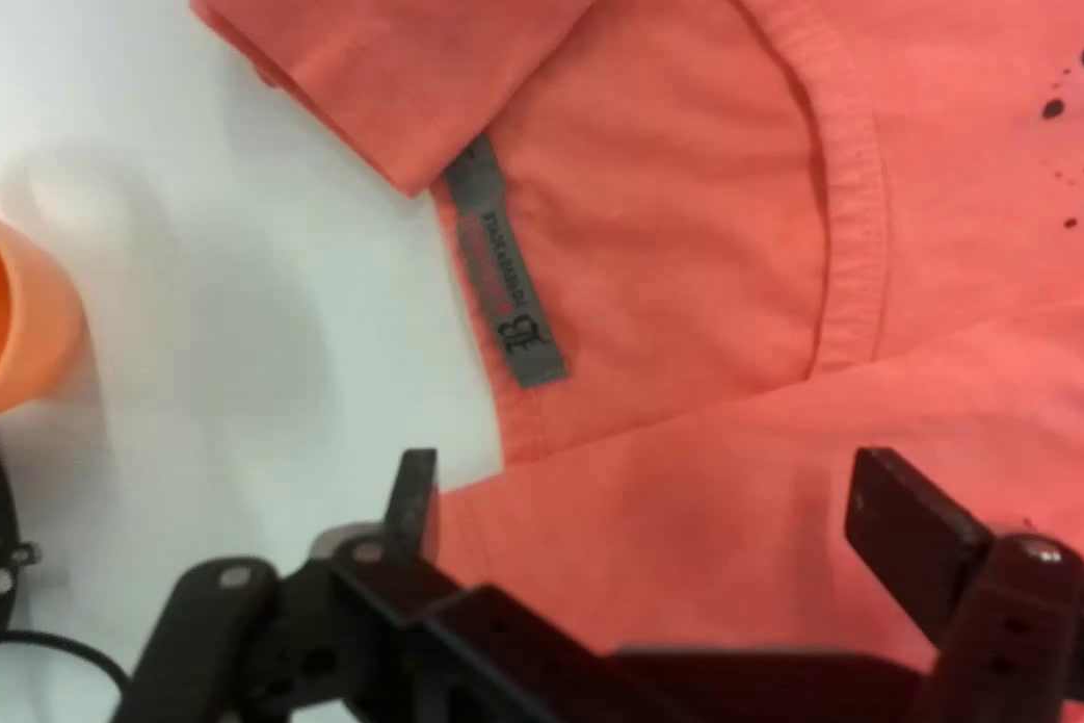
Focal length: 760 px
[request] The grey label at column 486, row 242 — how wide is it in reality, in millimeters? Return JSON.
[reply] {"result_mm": 14}
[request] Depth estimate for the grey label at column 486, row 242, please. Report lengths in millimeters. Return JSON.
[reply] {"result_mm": 177}
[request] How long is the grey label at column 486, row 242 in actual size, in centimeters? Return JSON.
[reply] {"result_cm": 5.9}
